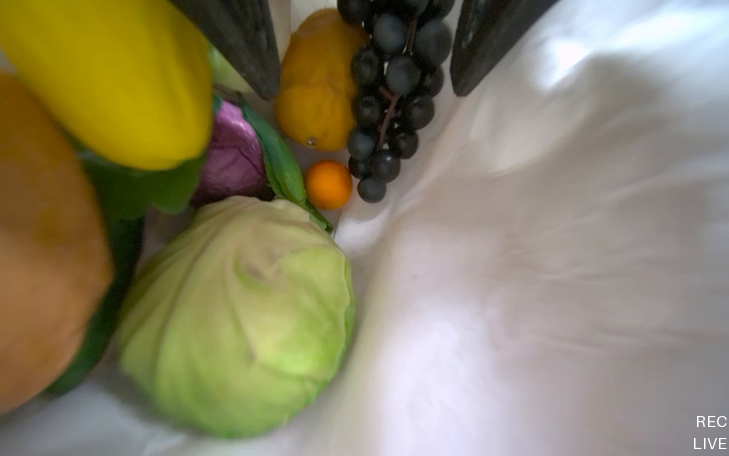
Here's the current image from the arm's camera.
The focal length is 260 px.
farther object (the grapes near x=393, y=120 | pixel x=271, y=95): grapes near x=393, y=120
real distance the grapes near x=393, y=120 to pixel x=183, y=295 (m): 0.129
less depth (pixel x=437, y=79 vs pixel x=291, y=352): pixel x=291, y=352
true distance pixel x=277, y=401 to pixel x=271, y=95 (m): 0.099
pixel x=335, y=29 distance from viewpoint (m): 0.136
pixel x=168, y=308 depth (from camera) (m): 0.083
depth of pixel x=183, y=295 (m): 0.083
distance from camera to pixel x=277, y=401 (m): 0.087
